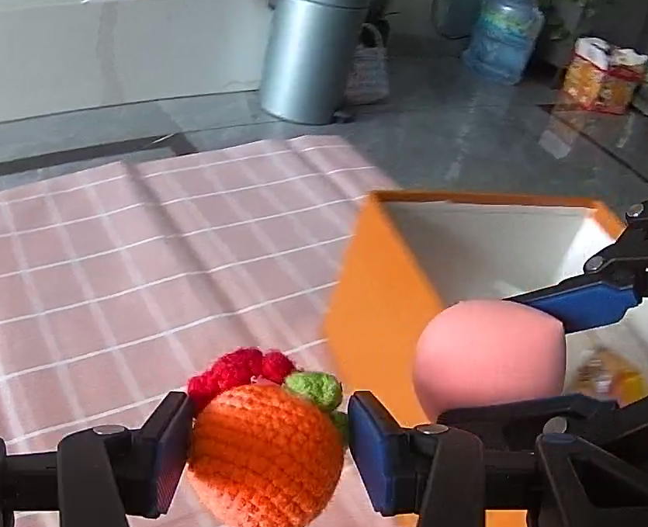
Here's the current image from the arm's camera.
d_depth(pixel [209, 112], pixel [476, 289]) (feet)	3.4
pixel [324, 108] distance from viewpoint (feet)	5.0
est. distance pixel [355, 352] to pixel [324, 108] (feet)	4.2
pixel [416, 165] z distance from camera (feet)	4.9
farther object (pixel [188, 25] | pixel [355, 352])	pixel [188, 25]
distance camera to pixel [611, 106] (feet)	7.7
